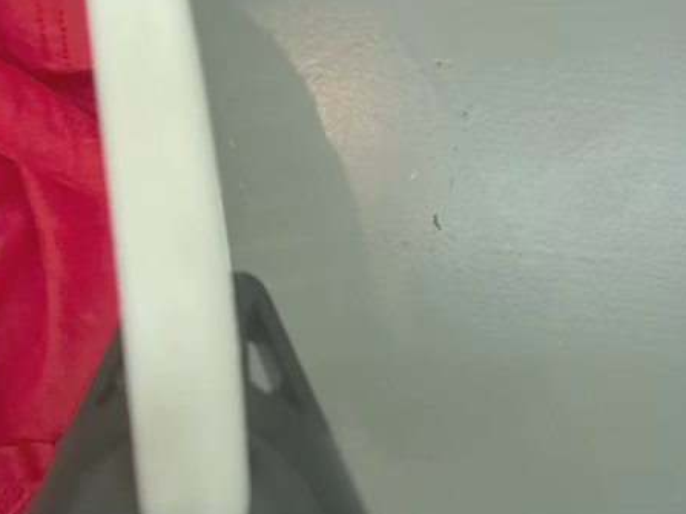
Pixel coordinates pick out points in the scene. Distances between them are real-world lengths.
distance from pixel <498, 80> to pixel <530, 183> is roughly 3 centimeters
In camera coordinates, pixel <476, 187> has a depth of 22 centimeters.
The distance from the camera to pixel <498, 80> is 22 centimeters.
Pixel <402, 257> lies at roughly 22 centimeters from the camera.
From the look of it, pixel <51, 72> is 17 centimeters from the camera.
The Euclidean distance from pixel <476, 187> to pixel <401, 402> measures 6 centimeters.
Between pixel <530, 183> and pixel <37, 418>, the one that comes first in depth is pixel <37, 418>.
